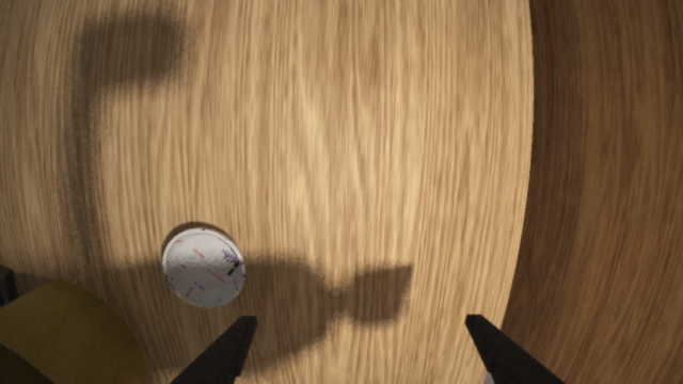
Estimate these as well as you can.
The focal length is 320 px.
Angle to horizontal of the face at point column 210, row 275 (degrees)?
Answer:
~0 degrees
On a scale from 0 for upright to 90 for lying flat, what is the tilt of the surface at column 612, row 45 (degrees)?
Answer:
~0 degrees
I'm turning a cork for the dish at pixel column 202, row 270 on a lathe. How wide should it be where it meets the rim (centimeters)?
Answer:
~4.8 centimeters
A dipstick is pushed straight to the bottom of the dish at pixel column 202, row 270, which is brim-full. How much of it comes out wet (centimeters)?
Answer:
~1.2 centimeters
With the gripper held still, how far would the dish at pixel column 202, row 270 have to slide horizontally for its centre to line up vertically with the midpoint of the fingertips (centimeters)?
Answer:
~8.6 centimeters
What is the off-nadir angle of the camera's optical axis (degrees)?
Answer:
~16 degrees
